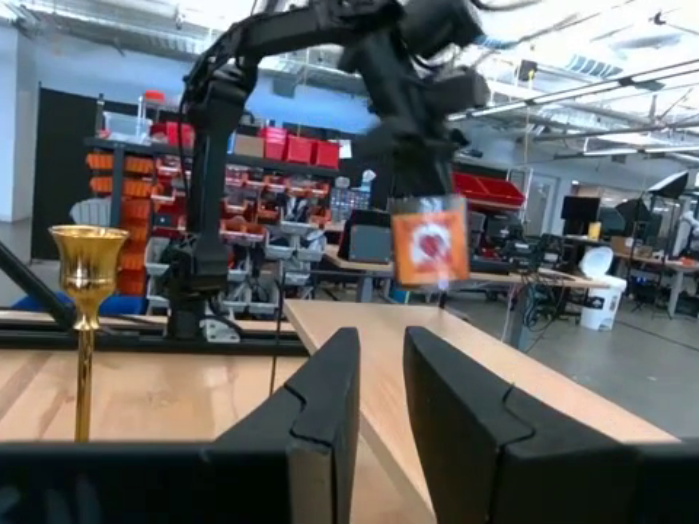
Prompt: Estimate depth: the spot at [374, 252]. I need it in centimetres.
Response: 245.9cm

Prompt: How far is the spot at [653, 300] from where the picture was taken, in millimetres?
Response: 5508mm

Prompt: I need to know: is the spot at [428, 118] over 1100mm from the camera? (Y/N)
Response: N

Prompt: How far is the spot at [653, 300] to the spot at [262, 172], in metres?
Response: 5.136m

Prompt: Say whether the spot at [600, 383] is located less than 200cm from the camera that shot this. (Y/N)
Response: N

